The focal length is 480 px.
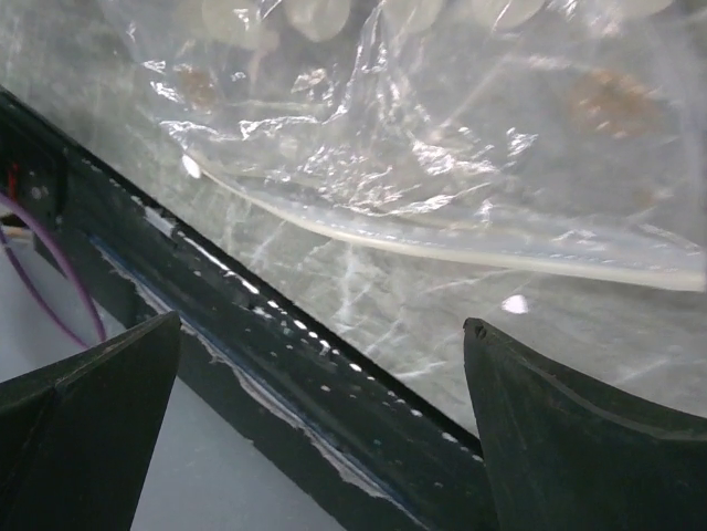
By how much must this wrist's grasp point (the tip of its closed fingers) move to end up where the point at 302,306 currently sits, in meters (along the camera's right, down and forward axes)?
(-0.020, 0.006, 0.131)

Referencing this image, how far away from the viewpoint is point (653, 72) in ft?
0.532

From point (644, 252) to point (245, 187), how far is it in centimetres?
20.2

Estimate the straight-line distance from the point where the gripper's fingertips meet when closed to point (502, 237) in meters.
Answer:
0.098

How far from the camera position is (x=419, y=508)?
10.61 inches

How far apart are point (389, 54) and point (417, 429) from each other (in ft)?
0.612

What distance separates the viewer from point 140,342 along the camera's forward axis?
0.118 m

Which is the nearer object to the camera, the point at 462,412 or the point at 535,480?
the point at 535,480

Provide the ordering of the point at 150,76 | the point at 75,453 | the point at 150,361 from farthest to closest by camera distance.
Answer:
the point at 150,76 > the point at 150,361 > the point at 75,453

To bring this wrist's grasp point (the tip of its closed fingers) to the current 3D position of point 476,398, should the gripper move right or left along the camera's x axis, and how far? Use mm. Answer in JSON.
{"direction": "right", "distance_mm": 45}

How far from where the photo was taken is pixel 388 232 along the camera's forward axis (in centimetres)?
23.6

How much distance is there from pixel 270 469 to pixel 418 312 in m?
0.181

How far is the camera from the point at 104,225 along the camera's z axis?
1.219 ft

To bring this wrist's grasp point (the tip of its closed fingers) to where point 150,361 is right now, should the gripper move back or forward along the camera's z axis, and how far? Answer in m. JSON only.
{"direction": "back", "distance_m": 0.026}

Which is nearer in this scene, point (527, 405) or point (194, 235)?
point (527, 405)

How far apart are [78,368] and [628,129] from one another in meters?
0.183

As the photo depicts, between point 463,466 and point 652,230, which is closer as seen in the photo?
point 652,230

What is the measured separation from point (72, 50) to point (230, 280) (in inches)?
8.21

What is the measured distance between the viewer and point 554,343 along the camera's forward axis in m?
0.206

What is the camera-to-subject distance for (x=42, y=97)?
0.376 metres

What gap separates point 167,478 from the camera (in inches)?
16.90

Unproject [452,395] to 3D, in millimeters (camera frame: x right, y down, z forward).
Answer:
(49, 65, 241)

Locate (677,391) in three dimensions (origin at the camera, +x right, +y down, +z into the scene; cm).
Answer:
(12.3, 4.8, 18.5)

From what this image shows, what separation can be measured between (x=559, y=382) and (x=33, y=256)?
50.7 centimetres

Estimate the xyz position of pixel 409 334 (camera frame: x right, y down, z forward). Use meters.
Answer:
(0.028, 0.035, 0.245)

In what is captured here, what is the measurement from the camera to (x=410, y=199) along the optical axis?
224 millimetres

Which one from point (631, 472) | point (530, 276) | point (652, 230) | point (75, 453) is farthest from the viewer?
point (530, 276)
